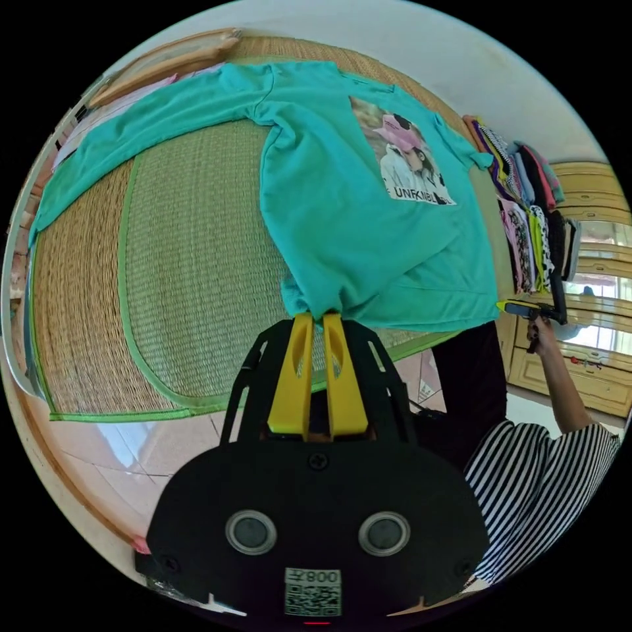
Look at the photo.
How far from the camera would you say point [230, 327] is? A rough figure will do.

21 cm

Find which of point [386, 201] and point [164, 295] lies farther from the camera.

Point [386, 201]

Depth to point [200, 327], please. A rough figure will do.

20 cm

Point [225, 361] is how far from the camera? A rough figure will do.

21 cm

